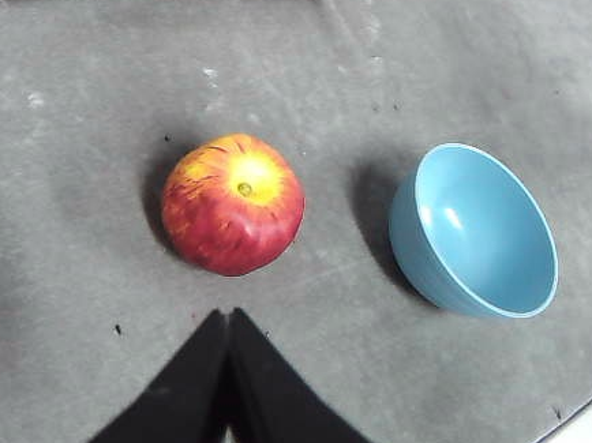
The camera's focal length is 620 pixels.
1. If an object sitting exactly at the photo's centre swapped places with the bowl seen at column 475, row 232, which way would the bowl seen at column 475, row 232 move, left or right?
Left
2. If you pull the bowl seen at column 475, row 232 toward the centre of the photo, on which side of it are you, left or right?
Left
